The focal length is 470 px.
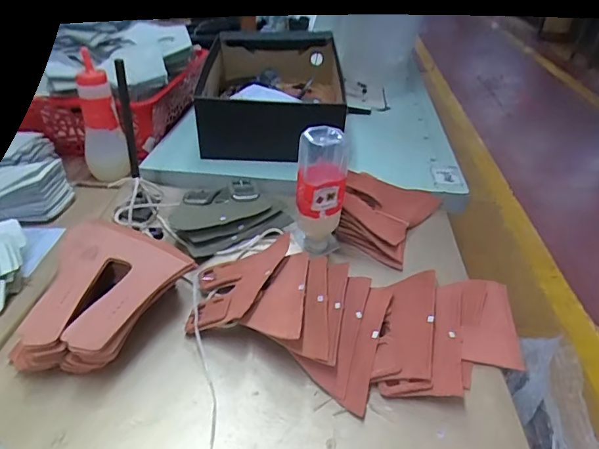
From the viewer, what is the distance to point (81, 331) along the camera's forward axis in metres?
0.44

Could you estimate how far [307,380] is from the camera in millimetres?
467

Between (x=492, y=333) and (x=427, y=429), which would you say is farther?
(x=492, y=333)

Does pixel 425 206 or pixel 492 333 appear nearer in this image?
pixel 492 333

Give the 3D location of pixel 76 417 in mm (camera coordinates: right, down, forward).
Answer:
(-204, 177, 428)

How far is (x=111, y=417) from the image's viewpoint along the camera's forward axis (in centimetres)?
43.0

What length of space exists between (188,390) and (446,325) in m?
0.28

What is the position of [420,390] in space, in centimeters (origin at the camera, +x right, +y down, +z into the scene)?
(11.5, 15.9, 44.7)

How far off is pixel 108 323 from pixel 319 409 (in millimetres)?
220

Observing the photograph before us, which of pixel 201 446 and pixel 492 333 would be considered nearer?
pixel 201 446

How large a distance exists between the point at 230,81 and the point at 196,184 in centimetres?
32.1

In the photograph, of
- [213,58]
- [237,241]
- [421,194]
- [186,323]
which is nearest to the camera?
[186,323]

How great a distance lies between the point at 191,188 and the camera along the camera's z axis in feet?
2.48

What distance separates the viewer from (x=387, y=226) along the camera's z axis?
682mm

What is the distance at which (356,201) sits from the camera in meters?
0.67

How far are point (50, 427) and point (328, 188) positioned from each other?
37.3 cm

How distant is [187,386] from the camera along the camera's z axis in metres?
0.46

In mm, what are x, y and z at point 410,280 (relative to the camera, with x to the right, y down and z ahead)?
(132, 67, 555)

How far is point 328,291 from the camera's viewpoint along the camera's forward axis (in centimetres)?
52.8

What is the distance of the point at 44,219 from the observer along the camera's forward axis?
0.67 m

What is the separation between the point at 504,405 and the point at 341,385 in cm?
16.1

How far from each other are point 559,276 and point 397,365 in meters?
1.53

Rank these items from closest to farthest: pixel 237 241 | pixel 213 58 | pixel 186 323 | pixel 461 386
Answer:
1. pixel 461 386
2. pixel 186 323
3. pixel 237 241
4. pixel 213 58
